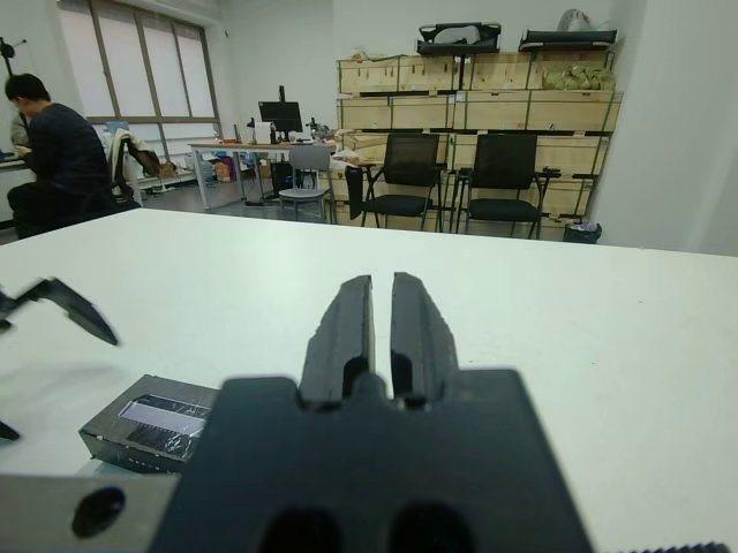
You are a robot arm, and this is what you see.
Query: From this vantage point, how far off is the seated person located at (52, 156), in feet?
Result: Approx. 5 ft.
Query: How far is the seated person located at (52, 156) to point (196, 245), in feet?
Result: Approx. 6 ft.
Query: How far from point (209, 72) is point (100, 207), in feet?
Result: Approx. 14 ft.
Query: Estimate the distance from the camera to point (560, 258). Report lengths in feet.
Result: Approx. 2 ft.
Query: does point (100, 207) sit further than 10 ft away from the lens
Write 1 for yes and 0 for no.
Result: 0
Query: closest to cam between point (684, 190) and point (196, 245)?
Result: Point (196, 245).
